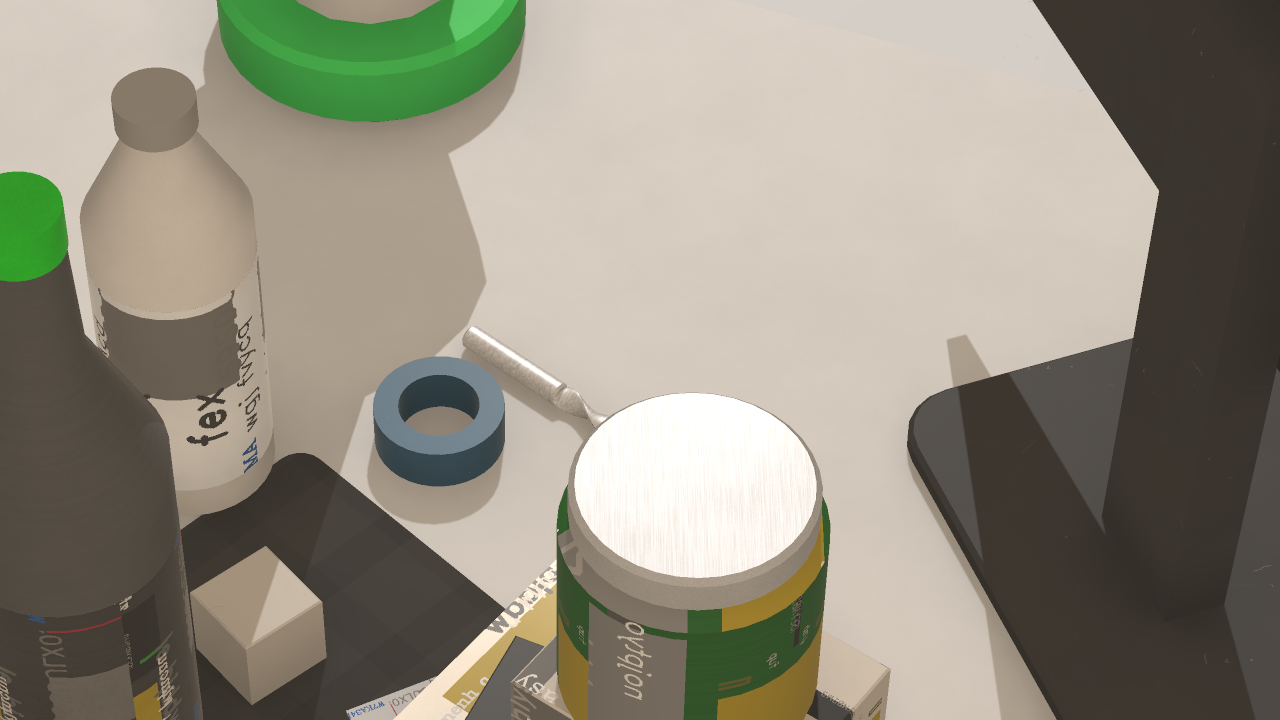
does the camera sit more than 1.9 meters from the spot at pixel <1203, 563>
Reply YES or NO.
NO.
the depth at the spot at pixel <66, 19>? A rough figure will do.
1.6 meters.
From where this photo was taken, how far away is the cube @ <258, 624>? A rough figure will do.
1.3 meters.
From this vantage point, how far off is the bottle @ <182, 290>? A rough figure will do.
1.3 meters.
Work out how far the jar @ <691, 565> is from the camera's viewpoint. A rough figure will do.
1.1 meters.
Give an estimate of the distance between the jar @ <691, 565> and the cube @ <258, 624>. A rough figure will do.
0.3 meters.
